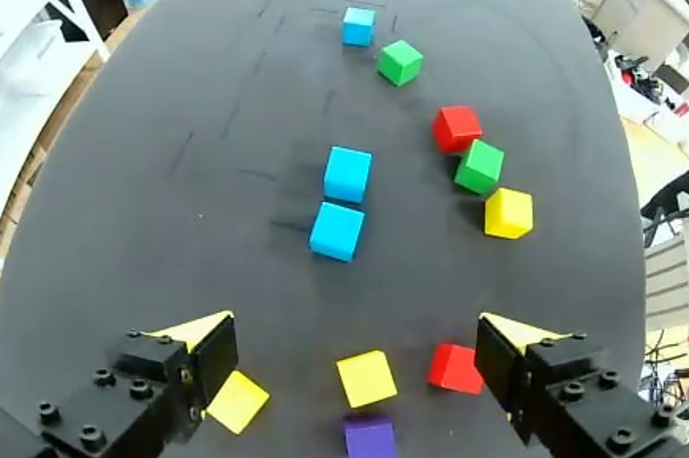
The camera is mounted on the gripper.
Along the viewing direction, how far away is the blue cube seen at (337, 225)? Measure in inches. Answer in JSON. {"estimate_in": 9}
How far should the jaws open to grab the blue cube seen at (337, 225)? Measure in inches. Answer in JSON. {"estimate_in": 1}
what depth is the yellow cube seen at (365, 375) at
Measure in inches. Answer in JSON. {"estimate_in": 7}
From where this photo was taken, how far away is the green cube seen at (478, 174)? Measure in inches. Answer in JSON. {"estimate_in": 10}
